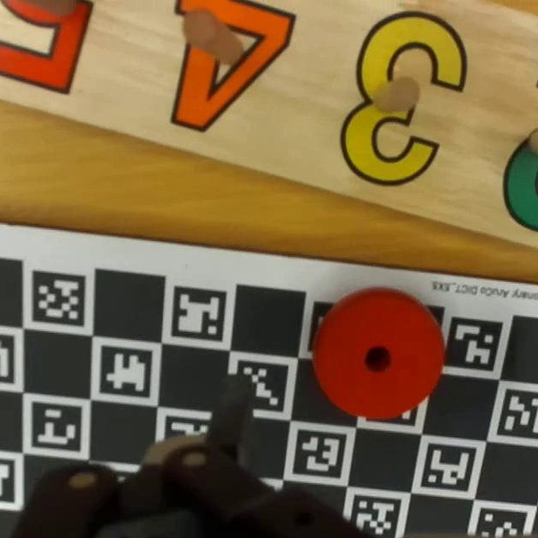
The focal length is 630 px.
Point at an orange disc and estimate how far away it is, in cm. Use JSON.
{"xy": [379, 348], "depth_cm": 18.0}
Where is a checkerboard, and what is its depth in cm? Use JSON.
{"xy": [52, 342], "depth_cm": 18.3}
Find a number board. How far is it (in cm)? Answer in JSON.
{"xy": [277, 114], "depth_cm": 16.0}
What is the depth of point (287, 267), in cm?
17.7
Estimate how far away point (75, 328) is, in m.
0.182
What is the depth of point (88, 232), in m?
0.177
